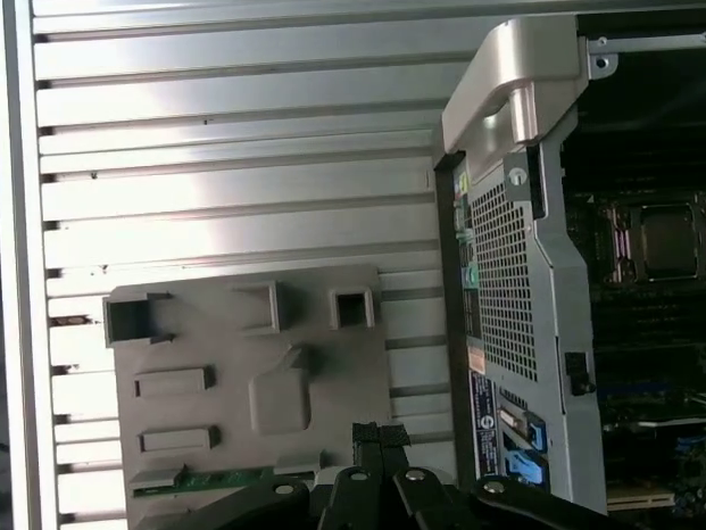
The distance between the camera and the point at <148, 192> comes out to 37.3 cm.
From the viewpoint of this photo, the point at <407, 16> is 38.5 cm away.
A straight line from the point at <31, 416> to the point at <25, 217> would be 16.4 cm long.
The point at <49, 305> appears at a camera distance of 36.5 cm.
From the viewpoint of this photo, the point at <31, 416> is 36.1 cm away.
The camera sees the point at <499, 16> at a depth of 38.5 cm.
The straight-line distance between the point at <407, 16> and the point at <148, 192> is 26.5 cm.
